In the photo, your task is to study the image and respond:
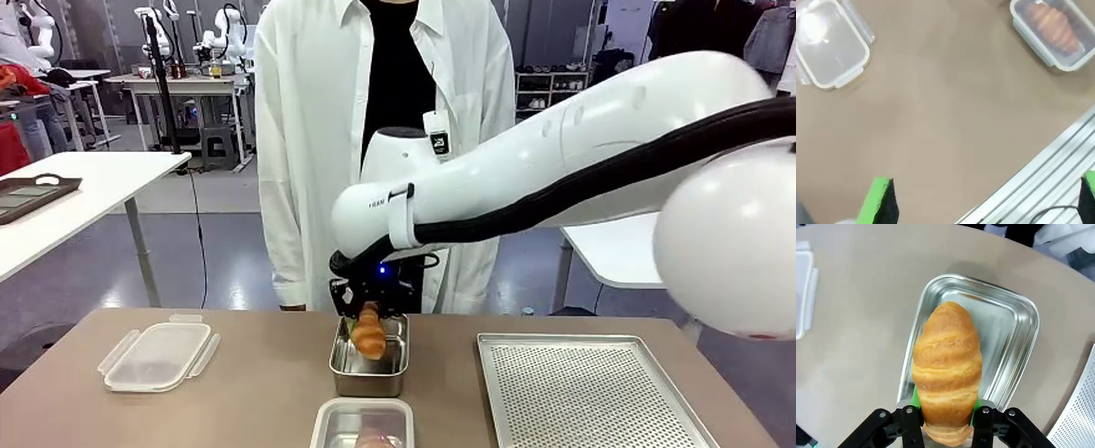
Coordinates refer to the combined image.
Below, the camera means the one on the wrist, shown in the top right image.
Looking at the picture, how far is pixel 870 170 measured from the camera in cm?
60.3

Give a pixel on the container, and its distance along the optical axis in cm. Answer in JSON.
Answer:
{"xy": [1017, 5], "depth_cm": 63.8}

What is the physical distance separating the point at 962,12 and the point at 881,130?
298 millimetres

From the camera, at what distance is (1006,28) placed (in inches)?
26.70

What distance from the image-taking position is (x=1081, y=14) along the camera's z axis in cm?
63.3

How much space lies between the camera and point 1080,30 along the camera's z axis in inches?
25.75

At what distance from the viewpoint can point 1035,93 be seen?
2.132ft

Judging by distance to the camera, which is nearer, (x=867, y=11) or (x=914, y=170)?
(x=914, y=170)

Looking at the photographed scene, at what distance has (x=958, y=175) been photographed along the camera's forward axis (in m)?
0.609

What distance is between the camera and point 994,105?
641mm

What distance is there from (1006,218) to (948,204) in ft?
0.663

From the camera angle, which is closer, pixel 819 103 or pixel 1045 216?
pixel 819 103

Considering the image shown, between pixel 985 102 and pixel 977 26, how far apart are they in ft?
0.538

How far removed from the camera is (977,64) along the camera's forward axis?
65.7 cm

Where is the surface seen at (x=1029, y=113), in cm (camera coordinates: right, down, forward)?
(16.6, 0.4, 64.1)

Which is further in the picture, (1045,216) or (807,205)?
(1045,216)

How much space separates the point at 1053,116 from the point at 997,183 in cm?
17.7

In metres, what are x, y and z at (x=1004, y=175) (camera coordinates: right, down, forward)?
(0.109, 0.121, 0.613)
